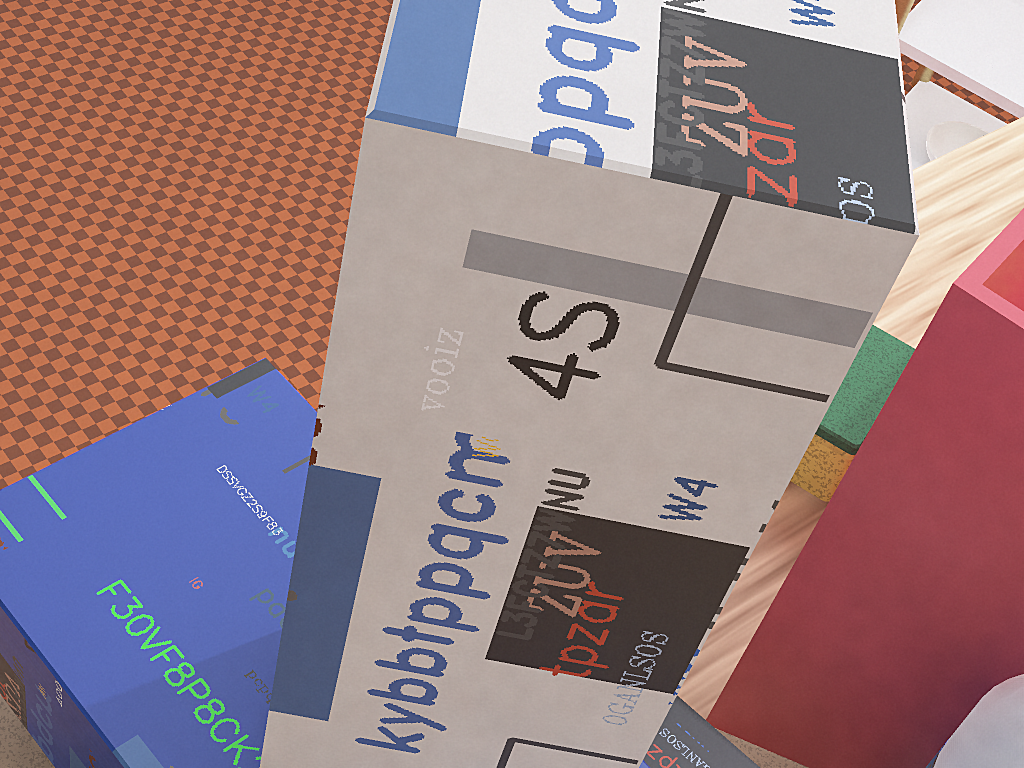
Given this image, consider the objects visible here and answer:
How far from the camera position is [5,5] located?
187.2 cm

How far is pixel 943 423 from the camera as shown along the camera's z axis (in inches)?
16.73

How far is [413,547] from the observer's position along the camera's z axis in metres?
0.25

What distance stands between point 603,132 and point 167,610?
0.23m

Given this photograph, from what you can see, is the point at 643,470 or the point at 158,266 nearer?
the point at 643,470

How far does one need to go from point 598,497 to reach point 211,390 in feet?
0.72

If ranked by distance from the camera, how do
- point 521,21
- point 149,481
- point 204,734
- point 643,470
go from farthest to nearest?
point 149,481 > point 204,734 > point 643,470 > point 521,21

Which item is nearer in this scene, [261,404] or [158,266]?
[261,404]

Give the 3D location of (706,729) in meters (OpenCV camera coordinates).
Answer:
(0.053, 0.094, 0.447)

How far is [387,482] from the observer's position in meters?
0.23

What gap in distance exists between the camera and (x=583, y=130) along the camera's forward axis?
190 mm

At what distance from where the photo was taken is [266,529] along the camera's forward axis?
406 millimetres

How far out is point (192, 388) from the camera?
5.134 feet

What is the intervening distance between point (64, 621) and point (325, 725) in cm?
11.5

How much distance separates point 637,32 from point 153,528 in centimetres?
23.4

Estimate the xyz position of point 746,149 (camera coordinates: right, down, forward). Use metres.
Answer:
(0.028, -0.028, 0.193)

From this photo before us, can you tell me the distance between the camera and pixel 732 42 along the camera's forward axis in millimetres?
207

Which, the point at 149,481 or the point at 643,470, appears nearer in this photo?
the point at 643,470

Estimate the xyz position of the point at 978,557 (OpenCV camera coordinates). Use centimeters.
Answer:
(12.5, 4.7, 44.2)

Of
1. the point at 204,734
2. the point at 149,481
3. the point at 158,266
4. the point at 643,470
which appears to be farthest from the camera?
the point at 158,266

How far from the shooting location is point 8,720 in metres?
0.44

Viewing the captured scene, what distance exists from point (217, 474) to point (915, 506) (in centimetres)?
18.7

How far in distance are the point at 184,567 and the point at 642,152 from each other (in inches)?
9.28
